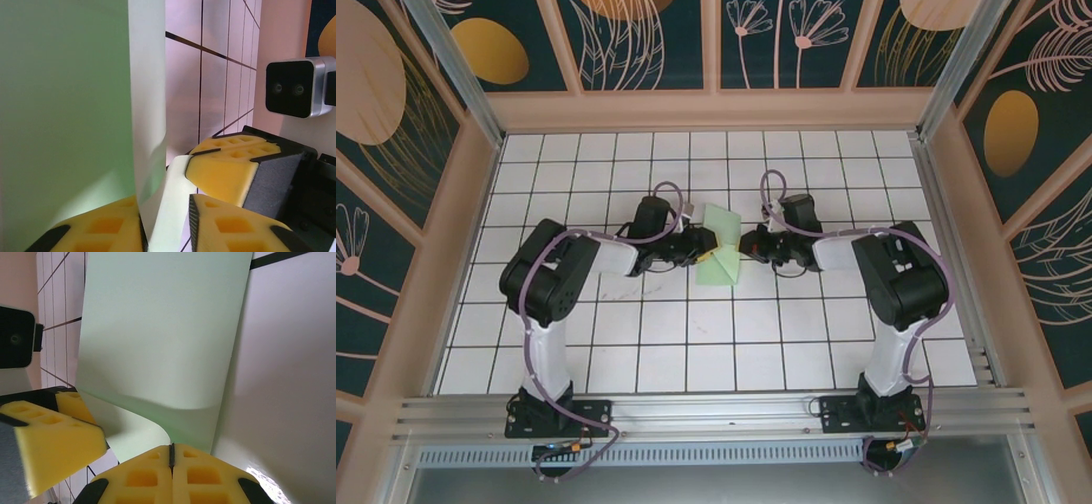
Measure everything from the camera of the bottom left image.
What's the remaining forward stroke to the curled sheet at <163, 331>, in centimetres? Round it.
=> 5 centimetres.
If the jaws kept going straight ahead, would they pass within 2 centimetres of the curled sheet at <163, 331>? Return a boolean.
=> False
